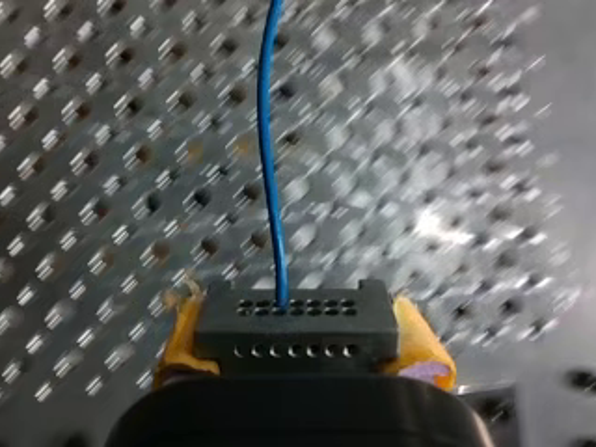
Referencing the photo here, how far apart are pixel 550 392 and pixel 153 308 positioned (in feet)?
0.547

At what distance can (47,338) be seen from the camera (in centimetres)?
21.7

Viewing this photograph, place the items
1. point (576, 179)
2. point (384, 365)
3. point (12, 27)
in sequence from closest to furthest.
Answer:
point (384, 365) → point (12, 27) → point (576, 179)

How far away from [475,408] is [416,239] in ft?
0.241

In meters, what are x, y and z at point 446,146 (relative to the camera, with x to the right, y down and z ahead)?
(0.060, -0.031, 0.229)

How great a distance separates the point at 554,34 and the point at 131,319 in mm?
205

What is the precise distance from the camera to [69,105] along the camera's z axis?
0.707 ft

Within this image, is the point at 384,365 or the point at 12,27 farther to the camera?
the point at 12,27

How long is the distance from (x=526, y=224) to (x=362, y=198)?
2.70 inches

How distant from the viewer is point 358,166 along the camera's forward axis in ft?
0.740

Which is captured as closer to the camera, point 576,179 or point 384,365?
point 384,365

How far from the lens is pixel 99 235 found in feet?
0.714

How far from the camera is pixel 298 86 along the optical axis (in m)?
0.223

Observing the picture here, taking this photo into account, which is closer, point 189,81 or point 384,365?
point 384,365

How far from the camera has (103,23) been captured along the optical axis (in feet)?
0.709

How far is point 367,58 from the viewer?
0.739 feet

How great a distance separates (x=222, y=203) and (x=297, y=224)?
3.1 centimetres

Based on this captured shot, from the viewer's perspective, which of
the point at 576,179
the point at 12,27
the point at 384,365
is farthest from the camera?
the point at 576,179

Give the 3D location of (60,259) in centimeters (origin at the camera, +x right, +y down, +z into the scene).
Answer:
(-9.2, 1.4, 21.7)

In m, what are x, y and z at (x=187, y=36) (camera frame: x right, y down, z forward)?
(-0.043, -0.072, 0.219)

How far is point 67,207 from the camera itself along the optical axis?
21.6 cm

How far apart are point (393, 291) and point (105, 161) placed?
126 mm

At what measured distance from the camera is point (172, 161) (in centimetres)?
21.9
